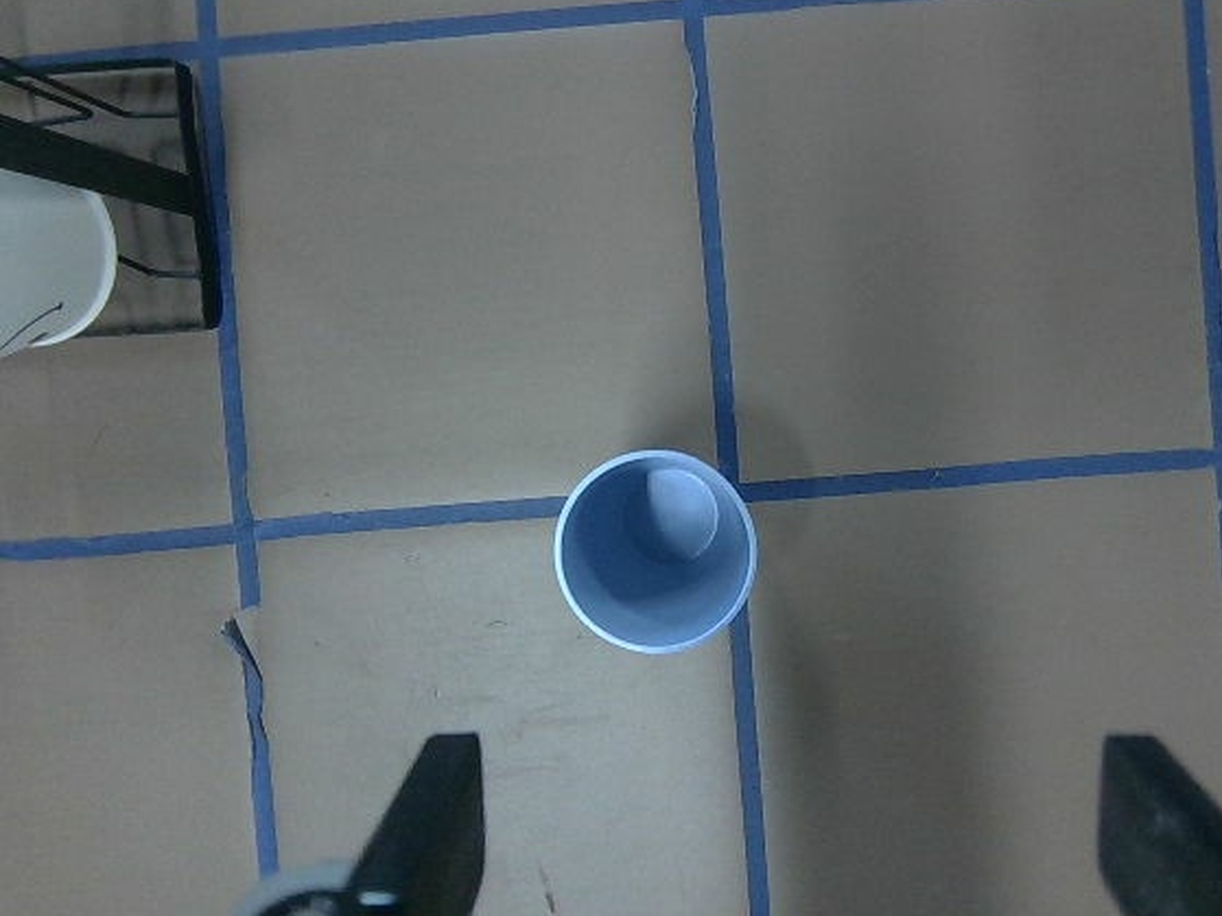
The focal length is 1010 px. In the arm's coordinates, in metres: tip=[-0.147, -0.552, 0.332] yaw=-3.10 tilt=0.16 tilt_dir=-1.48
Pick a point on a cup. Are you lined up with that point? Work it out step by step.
Cup: pixel (652, 538)
Spot straight below the gripper: (747, 566)
Gap right in the image ≈ -0.045 m
Gap up in the image ≈ 0.003 m
Image right, in the arm's axes = (cos(yaw), sin(yaw)) = (cos(-3.10), sin(-3.10)) = (-0.999, -0.042)
Image up, in the arm's axes = (-sin(yaw), cos(yaw)) = (0.042, -0.999)
Move = gap right * image right + gap up * image up = -0.045 * (-0.999, -0.042) + 0.003 * (0.042, -0.999) = (0.045, -0.001) m
New position = tip + move = (-0.147, -0.552) + (0.045, -0.001) = (-0.102, -0.553) m
Length of the move = sqrt(0.045^2 + (-0.001)^2) = 0.045 m
Lined up (within 0.02 m)? 0.045 >= 0.02, so no
